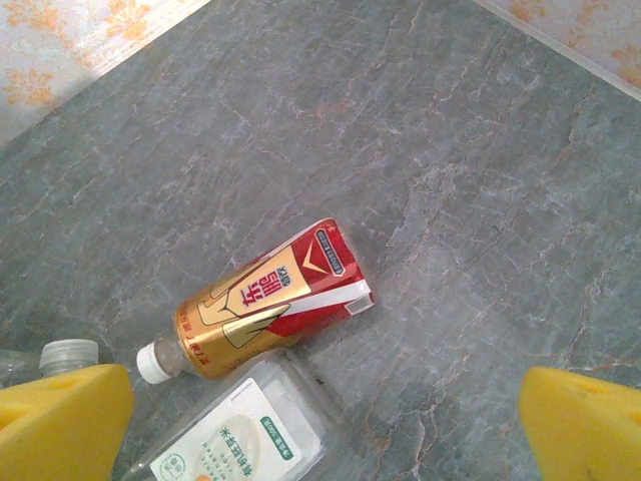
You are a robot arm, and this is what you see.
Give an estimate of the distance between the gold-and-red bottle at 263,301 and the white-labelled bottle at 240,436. 8.6 cm.
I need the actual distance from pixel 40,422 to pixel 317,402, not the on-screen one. 21.6 cm.
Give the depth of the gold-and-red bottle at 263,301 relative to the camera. 26.6 cm.
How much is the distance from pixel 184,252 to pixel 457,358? 25.7 cm.
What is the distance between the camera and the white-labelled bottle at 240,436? 24.8 cm.
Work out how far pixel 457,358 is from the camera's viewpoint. 28.7 cm.
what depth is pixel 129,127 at 45.4 cm.
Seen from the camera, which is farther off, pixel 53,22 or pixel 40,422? Pixel 53,22.
